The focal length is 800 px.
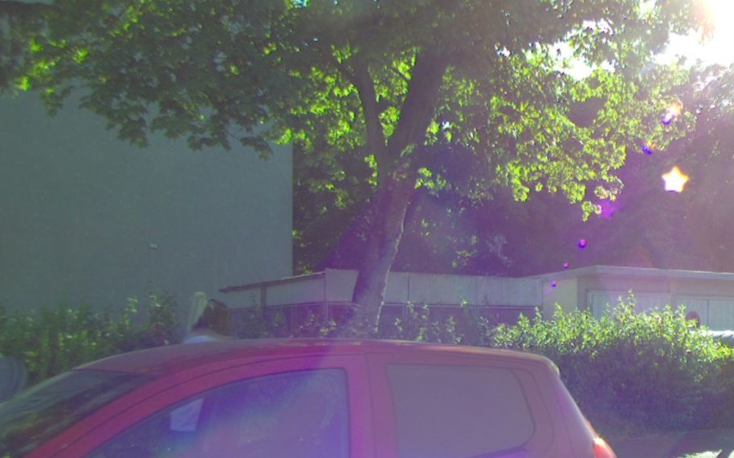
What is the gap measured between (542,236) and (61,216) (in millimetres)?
17663

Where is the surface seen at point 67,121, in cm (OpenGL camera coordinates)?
(-647, 221, -1973)

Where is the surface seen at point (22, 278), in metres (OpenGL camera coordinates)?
(-7.06, -1.10, -18.41)

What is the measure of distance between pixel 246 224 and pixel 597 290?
11230mm

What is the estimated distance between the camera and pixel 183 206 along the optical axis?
22264 millimetres

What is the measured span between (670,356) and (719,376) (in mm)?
1142

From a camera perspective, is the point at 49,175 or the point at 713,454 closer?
the point at 713,454

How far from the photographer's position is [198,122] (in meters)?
7.60

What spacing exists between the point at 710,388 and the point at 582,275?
6.31 m

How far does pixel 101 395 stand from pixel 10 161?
57.3 feet

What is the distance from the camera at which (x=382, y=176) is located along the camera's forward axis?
1182 cm

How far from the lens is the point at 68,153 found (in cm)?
1958

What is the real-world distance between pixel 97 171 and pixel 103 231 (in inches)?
52.6

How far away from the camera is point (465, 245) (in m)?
39.8

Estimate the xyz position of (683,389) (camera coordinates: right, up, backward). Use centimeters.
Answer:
(432, -209, -1024)

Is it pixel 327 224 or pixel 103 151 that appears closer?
pixel 103 151

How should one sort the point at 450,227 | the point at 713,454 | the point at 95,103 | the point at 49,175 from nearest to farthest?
the point at 95,103, the point at 713,454, the point at 49,175, the point at 450,227

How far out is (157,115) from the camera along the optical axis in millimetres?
7940

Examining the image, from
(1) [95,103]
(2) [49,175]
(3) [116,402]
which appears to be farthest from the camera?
(2) [49,175]

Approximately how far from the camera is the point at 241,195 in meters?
24.1

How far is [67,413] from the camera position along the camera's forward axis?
2409 mm

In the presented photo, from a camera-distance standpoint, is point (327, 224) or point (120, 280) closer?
point (120, 280)

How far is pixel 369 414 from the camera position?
402 centimetres
